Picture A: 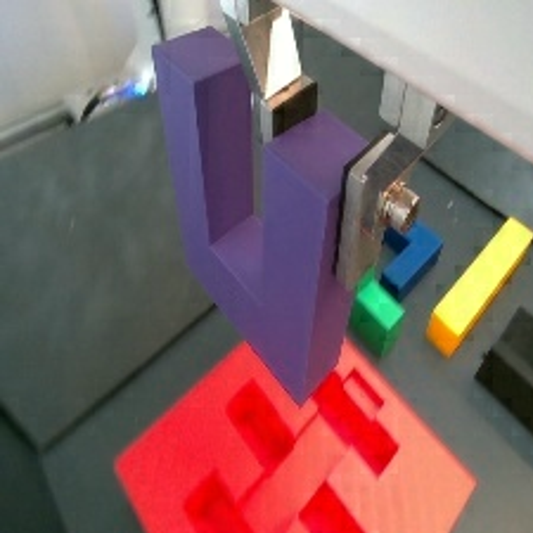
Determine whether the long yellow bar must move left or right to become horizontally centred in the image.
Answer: left
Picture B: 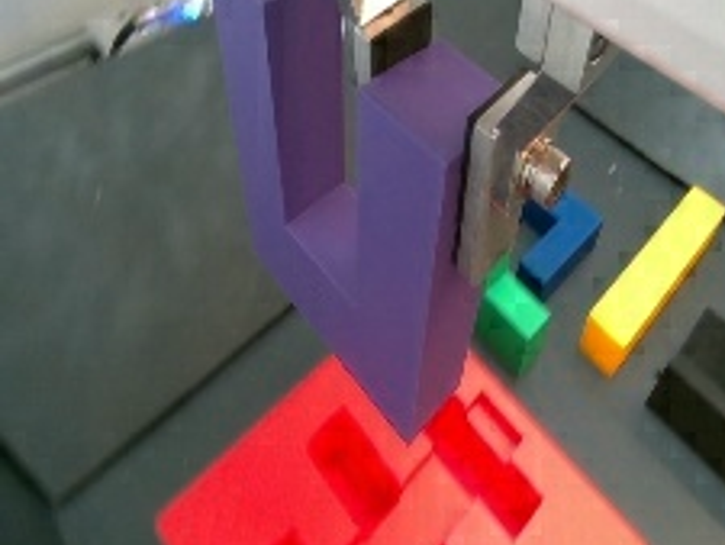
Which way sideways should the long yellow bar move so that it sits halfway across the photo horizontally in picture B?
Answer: left
